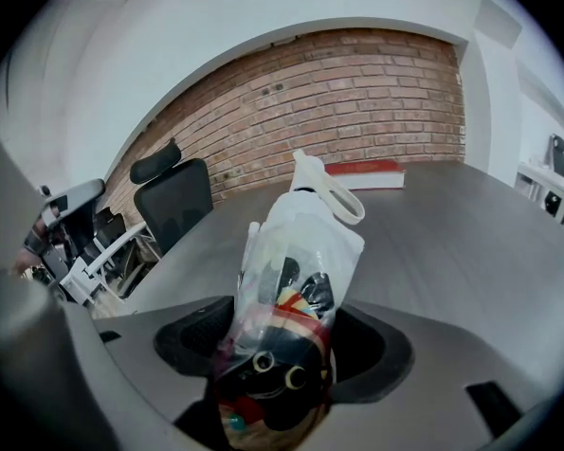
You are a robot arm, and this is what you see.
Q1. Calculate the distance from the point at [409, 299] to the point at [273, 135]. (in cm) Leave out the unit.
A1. 82.4

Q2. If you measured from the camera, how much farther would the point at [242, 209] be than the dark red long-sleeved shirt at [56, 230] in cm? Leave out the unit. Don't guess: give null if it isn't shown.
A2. null

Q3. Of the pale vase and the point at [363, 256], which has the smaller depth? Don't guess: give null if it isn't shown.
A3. null

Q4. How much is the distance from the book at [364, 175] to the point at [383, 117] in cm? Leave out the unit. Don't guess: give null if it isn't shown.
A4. 51.1

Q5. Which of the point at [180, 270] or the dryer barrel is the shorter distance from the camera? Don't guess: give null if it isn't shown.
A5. null

